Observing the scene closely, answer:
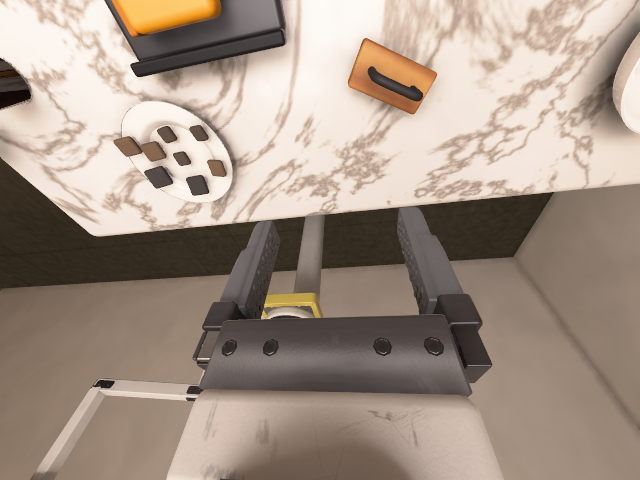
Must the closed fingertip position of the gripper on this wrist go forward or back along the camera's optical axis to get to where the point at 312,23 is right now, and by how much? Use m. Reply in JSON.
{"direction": "forward", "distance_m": 0.148}

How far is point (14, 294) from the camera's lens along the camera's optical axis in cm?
257.4

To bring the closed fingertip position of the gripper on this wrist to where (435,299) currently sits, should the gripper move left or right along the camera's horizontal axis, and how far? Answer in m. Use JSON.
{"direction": "right", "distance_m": 0.032}

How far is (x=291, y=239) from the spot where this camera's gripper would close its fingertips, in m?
1.74

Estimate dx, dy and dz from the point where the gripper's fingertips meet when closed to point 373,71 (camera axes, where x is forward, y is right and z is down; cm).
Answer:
(13.2, 5.3, -18.5)

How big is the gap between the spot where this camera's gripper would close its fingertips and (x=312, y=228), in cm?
89.6

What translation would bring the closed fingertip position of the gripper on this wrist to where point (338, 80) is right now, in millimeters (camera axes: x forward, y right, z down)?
(187, 17, -213)

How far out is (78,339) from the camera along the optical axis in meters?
1.99

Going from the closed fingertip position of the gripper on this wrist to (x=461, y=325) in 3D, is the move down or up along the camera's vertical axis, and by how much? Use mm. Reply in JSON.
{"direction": "down", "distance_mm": 35}

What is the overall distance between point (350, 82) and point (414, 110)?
0.319 ft

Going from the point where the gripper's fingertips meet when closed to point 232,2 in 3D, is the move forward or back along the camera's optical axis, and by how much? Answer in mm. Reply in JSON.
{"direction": "forward", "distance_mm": 122}

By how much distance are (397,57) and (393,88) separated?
5.5cm

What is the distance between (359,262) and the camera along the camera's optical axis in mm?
2012

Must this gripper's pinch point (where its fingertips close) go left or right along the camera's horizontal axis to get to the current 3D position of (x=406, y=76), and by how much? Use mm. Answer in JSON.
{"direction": "right", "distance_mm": 102}

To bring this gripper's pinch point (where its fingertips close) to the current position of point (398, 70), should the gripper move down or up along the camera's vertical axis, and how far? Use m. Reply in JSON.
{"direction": "up", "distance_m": 0.206}

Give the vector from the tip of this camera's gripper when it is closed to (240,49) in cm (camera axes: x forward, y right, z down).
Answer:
(13.6, -10.1, -21.4)

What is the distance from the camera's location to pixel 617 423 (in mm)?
1111

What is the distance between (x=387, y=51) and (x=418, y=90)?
6.0 cm

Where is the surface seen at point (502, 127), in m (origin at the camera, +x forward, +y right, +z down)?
(0.347, 0.278, -0.171)

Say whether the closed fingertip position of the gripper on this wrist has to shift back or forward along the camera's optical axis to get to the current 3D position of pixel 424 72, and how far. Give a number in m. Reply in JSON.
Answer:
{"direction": "forward", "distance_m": 0.158}
